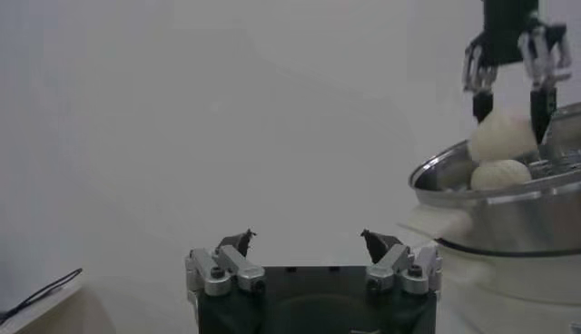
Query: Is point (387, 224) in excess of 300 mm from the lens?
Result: Yes.
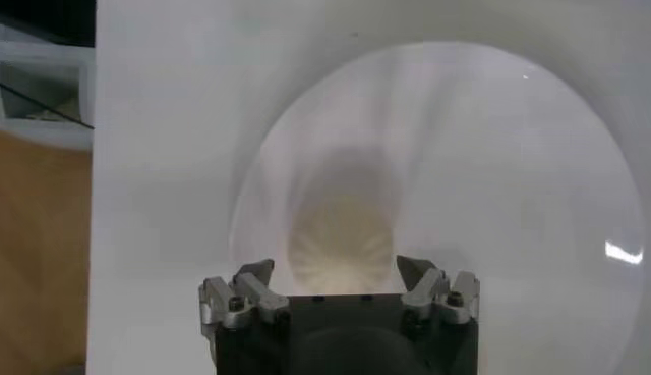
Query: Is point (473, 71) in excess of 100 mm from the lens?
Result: Yes.
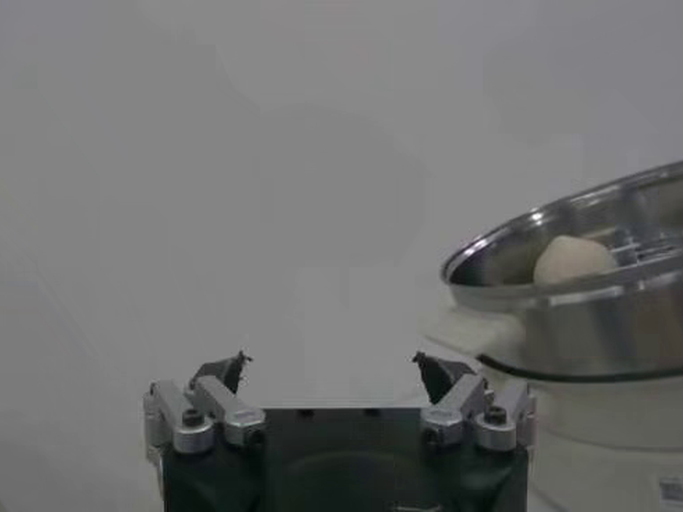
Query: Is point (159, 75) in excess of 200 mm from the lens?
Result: Yes.
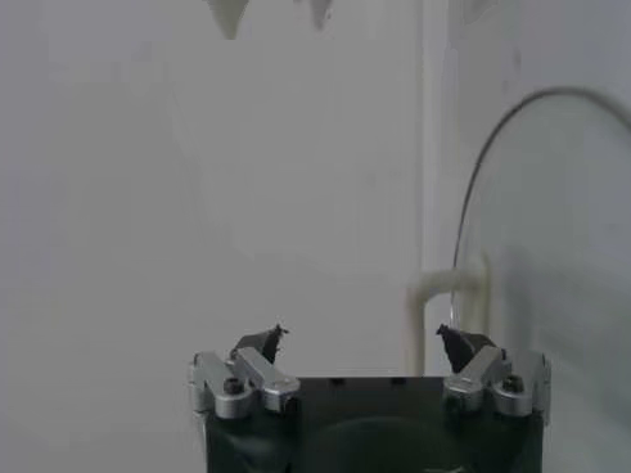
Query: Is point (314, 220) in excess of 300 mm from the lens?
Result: Yes.
